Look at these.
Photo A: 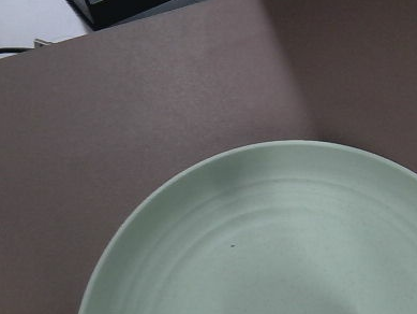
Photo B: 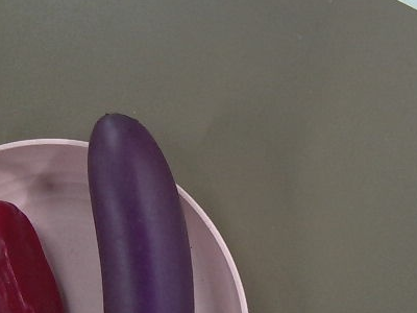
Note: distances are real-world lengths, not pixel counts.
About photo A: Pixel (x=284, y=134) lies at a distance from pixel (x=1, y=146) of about 0.169 metres.
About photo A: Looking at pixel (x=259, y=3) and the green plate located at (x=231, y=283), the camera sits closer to the green plate located at (x=231, y=283).
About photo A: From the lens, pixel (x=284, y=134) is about 0.299 metres away.
